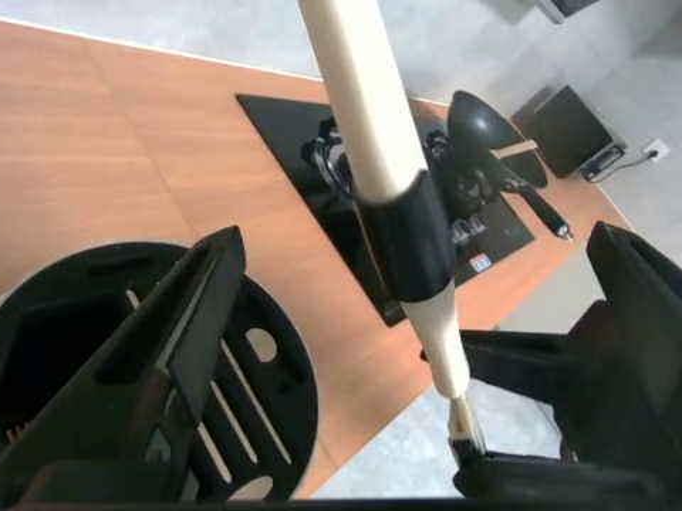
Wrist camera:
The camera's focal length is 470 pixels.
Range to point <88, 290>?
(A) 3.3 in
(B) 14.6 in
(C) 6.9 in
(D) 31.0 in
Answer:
C
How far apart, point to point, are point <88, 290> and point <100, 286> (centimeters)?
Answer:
0.4 cm
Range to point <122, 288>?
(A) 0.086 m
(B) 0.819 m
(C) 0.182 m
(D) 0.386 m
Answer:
C
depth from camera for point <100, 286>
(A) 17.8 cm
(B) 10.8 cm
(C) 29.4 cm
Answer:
A
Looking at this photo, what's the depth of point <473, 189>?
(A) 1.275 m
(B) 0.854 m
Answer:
B
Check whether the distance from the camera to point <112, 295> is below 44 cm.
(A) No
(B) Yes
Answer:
B
